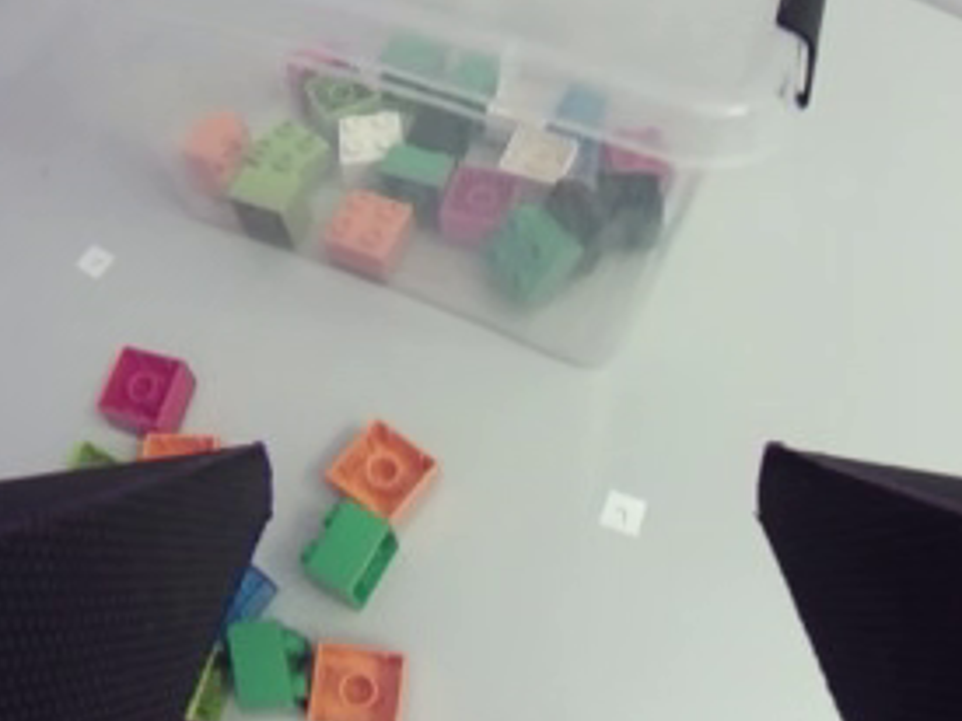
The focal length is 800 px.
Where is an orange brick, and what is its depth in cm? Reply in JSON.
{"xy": [383, 474], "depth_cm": 29.6}
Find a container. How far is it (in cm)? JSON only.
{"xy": [453, 33], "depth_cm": 19.7}
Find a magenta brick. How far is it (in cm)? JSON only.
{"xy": [148, 386], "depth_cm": 30.8}
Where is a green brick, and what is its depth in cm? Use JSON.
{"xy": [351, 551], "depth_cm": 25.9}
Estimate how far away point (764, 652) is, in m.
0.27
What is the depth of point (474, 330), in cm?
35.1
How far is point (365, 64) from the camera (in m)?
0.21
